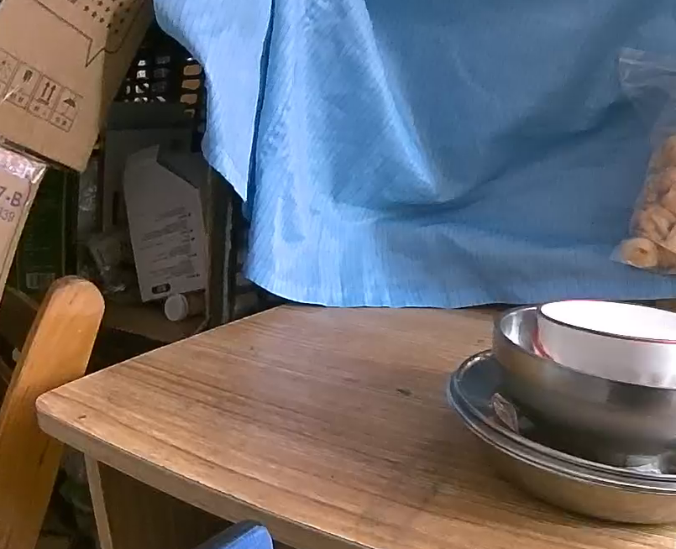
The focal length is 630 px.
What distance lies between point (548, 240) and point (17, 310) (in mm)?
500

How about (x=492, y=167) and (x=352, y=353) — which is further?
(x=492, y=167)

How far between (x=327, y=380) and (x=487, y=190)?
1.008 feet

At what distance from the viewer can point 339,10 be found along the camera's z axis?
51.1 cm

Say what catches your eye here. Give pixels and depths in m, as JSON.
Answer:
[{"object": "wooden table", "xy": [316, 418], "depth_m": 0.321}, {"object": "steel bowl", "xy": [622, 395], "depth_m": 0.233}, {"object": "white bowl", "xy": [622, 342], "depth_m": 0.248}]

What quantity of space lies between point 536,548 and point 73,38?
18.01 inches

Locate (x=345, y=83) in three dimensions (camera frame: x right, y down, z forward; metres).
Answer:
(0.001, -0.167, 0.534)

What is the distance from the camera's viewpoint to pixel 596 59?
52.2 centimetres

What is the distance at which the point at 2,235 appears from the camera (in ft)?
1.331

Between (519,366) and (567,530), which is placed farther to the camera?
(519,366)

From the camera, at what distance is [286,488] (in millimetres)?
252

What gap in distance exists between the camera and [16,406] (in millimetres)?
400

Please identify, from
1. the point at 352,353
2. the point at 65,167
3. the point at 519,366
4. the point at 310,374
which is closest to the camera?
the point at 519,366

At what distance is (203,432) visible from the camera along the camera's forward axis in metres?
0.299

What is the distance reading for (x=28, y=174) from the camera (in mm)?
413

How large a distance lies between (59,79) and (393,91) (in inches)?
11.81

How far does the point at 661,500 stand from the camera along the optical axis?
20.6cm

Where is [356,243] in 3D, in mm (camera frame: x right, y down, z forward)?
(17, -29, 583)
